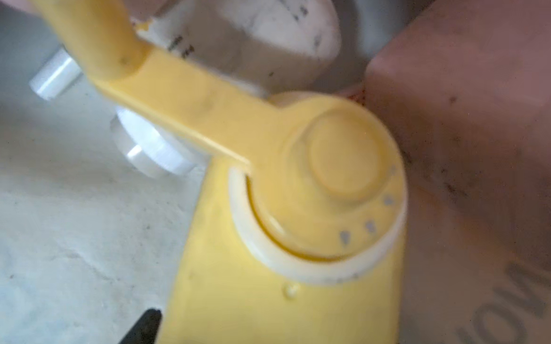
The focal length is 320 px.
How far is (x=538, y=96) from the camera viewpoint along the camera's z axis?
0.235ft

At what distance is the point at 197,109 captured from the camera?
0.056m

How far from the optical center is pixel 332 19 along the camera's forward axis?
8.9 centimetres

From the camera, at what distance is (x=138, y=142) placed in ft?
0.309

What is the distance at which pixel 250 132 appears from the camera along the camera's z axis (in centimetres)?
5.6

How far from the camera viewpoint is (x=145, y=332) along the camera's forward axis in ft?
0.254

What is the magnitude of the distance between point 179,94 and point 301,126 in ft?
0.074

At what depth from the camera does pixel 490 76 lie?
3.14 inches

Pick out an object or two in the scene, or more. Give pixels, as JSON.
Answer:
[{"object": "yellow plastic crank pencil sharpener", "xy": [306, 210]}]

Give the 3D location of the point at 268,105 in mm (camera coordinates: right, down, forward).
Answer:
(-2, -12, 58)

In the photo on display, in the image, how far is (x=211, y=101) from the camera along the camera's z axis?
56 millimetres

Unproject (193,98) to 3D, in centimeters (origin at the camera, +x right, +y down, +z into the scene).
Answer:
(-1.5, -1.3, 5.6)
